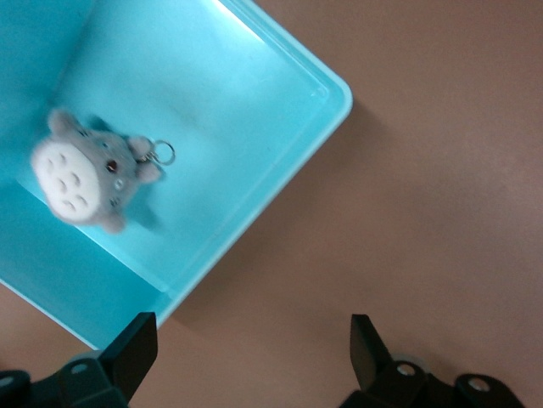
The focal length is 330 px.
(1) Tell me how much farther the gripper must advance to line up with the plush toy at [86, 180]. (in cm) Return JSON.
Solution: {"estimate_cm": 12.5}
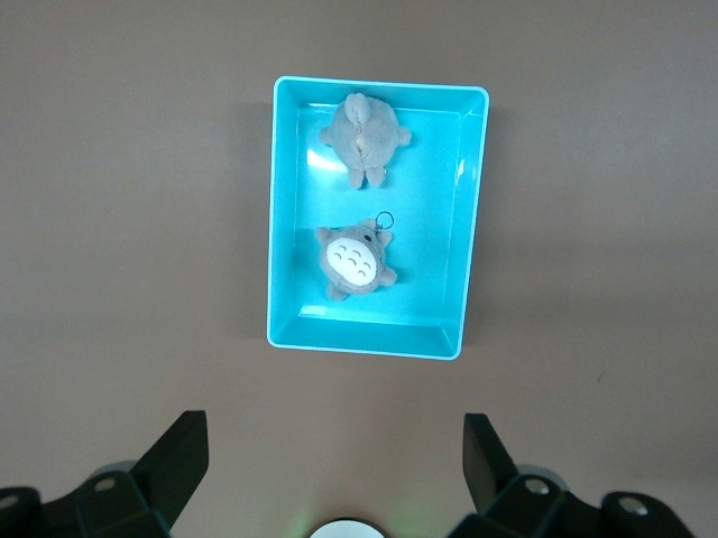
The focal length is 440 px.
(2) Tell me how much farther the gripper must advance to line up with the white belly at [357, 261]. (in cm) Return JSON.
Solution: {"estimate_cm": 39.0}
